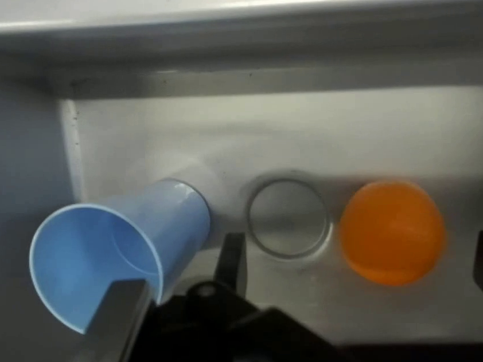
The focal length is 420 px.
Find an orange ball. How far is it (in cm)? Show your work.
Position in the image: (392, 232)
Edge pixels: (392, 181), (392, 286)
Size in the image = 286 - 181 = 105 px
Actual size ≈ 3.9 cm
Depth = focal length * actual size / size in the image = 420 * 3.9 / 105 = 15.6 cm
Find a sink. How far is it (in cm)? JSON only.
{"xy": [291, 122], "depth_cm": 18.4}
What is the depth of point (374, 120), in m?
0.178
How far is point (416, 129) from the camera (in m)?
0.176
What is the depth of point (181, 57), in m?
0.176
